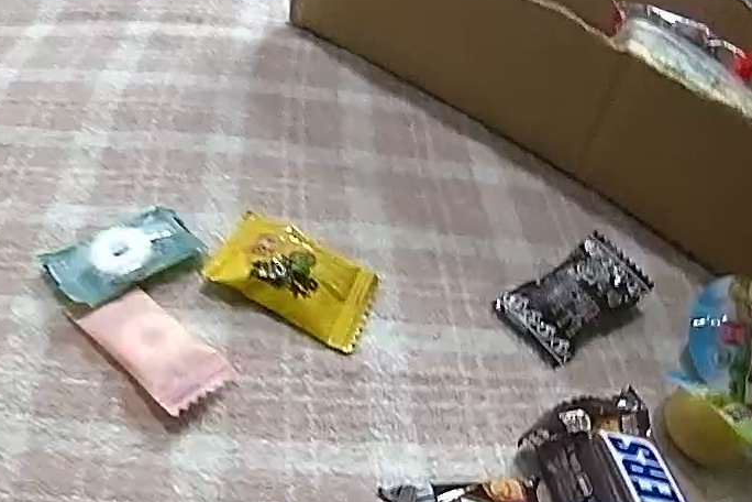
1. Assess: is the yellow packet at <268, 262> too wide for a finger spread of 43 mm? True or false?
false
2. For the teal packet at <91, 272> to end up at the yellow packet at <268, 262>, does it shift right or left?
right
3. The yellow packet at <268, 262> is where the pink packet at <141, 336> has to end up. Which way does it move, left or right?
right
